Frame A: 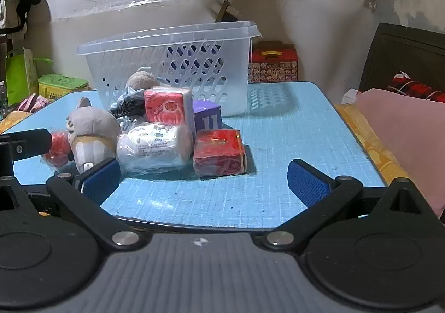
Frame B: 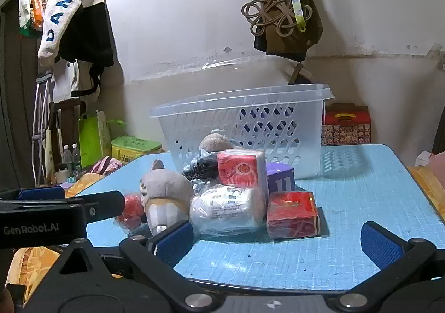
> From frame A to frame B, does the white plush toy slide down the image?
Yes.
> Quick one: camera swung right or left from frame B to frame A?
Right.
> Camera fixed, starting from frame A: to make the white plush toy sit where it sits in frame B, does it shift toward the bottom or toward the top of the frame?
Toward the bottom.
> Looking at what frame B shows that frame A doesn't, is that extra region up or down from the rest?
Up.
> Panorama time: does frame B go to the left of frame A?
Yes.
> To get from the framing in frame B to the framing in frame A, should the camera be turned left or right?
Right.
